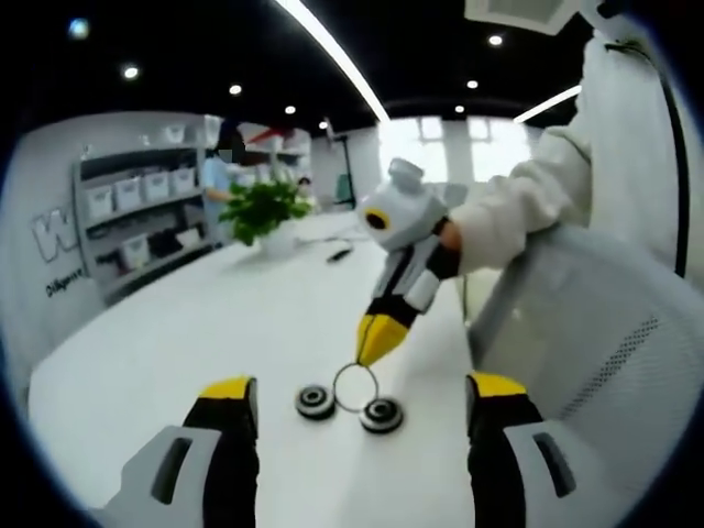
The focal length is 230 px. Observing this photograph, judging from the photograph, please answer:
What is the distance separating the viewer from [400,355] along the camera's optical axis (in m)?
0.29

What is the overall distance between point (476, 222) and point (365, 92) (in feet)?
12.96

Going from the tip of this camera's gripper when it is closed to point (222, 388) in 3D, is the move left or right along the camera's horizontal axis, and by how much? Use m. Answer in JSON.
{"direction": "left", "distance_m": 0.065}

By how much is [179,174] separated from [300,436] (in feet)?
8.06

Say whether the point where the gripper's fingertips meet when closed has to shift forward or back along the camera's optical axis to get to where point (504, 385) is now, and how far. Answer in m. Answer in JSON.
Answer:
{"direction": "back", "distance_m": 0.033}

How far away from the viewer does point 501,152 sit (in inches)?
157.65

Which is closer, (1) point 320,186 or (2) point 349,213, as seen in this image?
(2) point 349,213

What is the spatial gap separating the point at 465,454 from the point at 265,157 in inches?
157.22

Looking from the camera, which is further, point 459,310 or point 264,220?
point 264,220

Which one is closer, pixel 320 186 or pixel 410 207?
pixel 410 207

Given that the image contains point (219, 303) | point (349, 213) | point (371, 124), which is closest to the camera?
point (219, 303)

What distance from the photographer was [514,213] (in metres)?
0.22

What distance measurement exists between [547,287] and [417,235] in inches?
6.47

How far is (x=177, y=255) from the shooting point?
69.84 inches

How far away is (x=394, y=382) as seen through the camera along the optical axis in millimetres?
251

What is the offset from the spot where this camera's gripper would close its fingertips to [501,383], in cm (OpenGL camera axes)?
(6.2, 0.7, 3.1)

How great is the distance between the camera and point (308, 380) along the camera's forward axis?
0.878 feet

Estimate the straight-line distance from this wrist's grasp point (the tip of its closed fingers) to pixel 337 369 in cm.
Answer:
18.3

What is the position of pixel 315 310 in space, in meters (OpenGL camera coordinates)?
(-0.081, -0.076, -0.434)

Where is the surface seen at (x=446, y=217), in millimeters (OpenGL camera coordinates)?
(89, 54, -222)

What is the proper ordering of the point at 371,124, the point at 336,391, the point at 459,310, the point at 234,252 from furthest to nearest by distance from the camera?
the point at 371,124
the point at 234,252
the point at 459,310
the point at 336,391

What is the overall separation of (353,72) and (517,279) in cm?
330.3

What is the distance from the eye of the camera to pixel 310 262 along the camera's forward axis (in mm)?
731

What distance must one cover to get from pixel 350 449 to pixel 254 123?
14.660 feet

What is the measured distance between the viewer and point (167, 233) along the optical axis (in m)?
1.94

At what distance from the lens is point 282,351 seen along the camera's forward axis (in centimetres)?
32.6

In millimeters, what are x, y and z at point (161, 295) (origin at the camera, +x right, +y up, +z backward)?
(-705, -88, -615)
